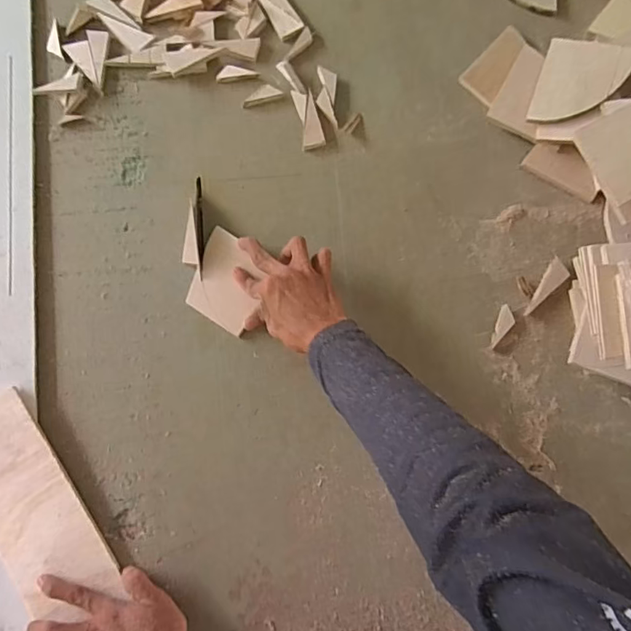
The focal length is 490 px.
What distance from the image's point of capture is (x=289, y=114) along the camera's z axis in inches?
25.28

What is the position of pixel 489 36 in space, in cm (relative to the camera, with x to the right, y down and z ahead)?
(22.5, -35.8, 66.7)

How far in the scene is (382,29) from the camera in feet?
2.202

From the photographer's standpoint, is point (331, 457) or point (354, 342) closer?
point (354, 342)

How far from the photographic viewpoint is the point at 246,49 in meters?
0.655

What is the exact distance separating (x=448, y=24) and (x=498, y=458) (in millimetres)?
580

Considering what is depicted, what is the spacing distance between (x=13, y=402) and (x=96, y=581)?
222 mm

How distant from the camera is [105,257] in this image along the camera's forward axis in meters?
0.606

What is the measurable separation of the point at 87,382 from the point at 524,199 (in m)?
0.584

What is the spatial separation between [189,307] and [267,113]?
0.267m

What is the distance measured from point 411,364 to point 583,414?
8.32 inches

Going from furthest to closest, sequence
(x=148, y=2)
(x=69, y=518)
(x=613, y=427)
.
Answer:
(x=148, y=2) → (x=613, y=427) → (x=69, y=518)

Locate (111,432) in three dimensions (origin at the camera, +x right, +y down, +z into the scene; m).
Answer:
(-0.241, 0.139, 0.570)

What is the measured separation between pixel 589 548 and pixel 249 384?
1.278 feet

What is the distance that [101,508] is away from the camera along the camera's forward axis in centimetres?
55.0

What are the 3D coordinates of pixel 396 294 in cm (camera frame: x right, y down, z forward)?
(10.0, -2.4, 61.4)

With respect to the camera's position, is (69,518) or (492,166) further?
(492,166)

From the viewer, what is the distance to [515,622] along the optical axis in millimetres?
275

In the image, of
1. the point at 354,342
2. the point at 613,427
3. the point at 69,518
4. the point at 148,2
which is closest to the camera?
the point at 354,342

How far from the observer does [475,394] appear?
0.589 m

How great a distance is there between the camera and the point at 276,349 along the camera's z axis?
0.591m

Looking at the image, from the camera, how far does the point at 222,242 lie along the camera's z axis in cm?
60.0

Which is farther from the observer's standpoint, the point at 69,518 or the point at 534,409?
the point at 534,409
